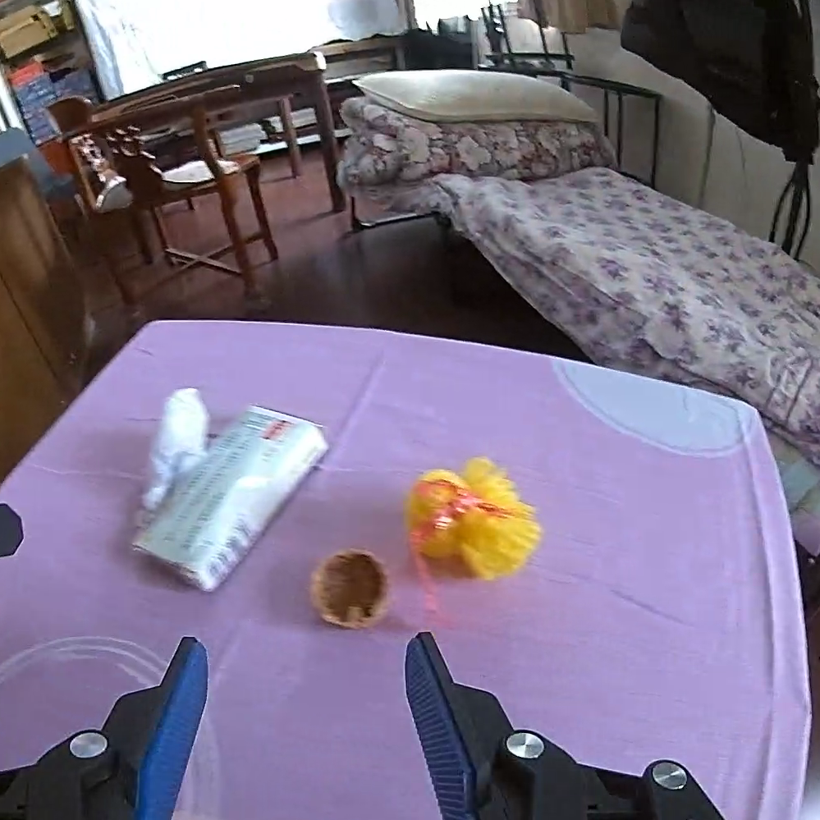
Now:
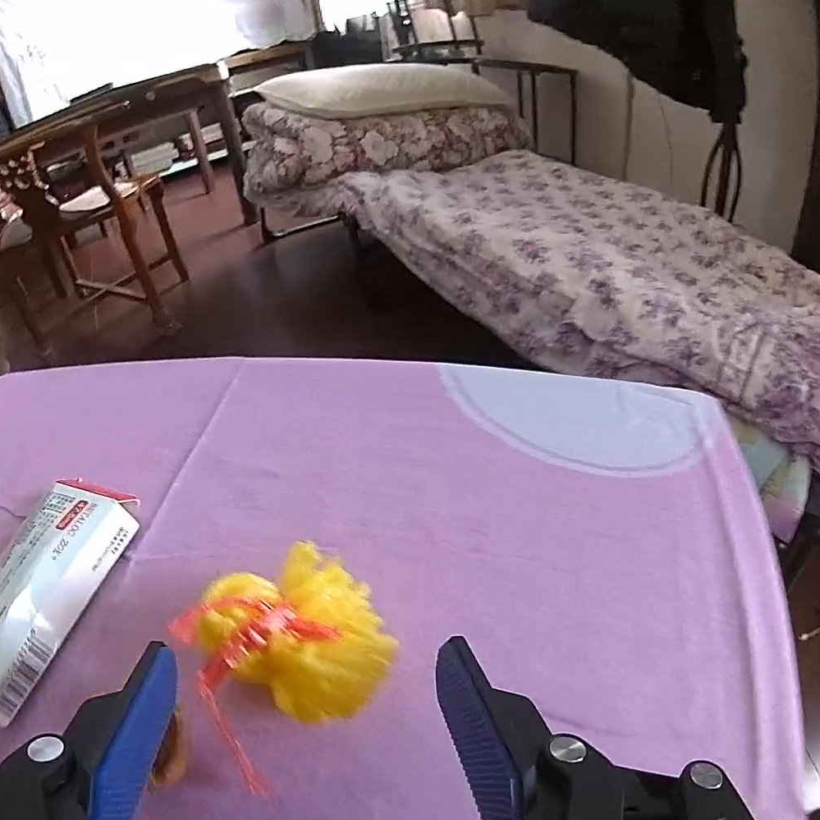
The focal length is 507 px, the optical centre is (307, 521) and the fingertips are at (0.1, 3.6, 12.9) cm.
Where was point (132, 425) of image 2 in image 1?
[304, 372]
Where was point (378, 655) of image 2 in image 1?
[535, 534]
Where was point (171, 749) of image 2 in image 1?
[375, 594]
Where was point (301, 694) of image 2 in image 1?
[483, 554]
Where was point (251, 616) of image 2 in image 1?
[457, 493]
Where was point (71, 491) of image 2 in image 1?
[270, 413]
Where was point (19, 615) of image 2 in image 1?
[233, 500]
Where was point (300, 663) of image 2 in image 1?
[485, 531]
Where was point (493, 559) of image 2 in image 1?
[594, 497]
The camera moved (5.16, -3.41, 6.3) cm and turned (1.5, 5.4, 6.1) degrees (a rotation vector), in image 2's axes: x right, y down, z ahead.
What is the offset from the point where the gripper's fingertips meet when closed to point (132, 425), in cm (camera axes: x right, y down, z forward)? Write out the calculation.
In image 1: (304, 372)
Lens distortion: too large to triangulate
Depth ≈ 25.4 cm
Right of the camera ≈ -9.3 cm
Down from the camera ≈ -5.1 cm
Offset = (right, down, depth) − fingertips = (-9.3, -5.1, 25.4) − (0.1, 3.6, 12.9) = (-9.4, -8.7, 12.5) cm
If I closed now, would that point be between the fingertips? no
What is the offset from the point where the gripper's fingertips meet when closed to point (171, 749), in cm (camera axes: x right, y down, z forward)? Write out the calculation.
In image 1: (375, 594)
Lens distortion: too large to triangulate
Depth ≈ 13.3 cm
Right of the camera ≈ -4.0 cm
Down from the camera ≈ 6.7 cm
Offset = (right, down, depth) − fingertips = (-4.0, 6.7, 13.3) − (0.1, 3.6, 12.9) = (-4.1, 3.1, 0.4) cm
If I closed now, would that point be between the fingertips? no
